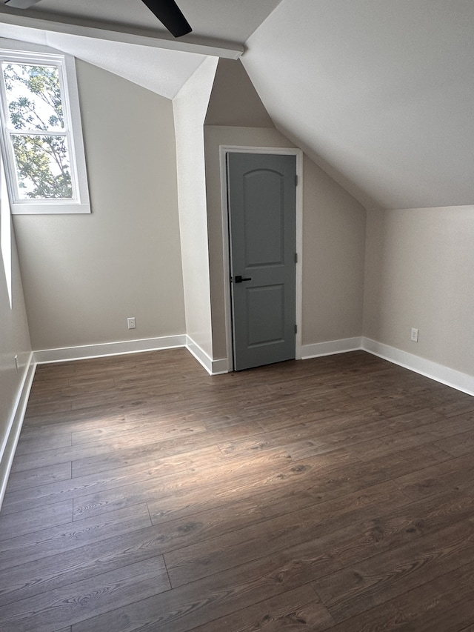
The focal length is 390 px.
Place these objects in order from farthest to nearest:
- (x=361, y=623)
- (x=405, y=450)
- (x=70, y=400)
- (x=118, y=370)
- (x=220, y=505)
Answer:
(x=118, y=370) > (x=70, y=400) > (x=405, y=450) > (x=220, y=505) > (x=361, y=623)

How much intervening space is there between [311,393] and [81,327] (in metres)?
2.53

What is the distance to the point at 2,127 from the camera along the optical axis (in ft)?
12.2

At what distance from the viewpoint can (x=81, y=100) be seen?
3830 mm

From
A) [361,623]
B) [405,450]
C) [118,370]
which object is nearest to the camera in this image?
[361,623]

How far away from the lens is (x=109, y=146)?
399 centimetres

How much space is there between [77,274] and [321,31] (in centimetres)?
311

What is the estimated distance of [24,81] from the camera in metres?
3.74

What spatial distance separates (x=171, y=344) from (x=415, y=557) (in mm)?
3391

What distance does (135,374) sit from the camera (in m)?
3.83

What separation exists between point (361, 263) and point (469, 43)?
8.47 ft

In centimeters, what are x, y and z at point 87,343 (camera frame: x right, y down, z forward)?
(-164, 30, 429)

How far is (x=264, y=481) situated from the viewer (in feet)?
7.25

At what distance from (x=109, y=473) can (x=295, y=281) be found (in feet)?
8.11

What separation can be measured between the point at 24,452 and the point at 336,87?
10.1 feet

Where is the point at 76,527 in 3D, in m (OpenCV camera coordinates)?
(-0.78, 1.03, 1.91)

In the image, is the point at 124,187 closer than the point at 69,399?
No

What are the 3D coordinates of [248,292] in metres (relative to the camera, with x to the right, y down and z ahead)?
(0.11, -0.23, 3.77)

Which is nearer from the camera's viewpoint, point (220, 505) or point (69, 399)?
point (220, 505)

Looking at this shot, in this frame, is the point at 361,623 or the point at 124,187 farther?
the point at 124,187

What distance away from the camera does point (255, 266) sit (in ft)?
12.3

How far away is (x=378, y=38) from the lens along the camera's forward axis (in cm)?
198

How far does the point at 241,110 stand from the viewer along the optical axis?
10.6 feet
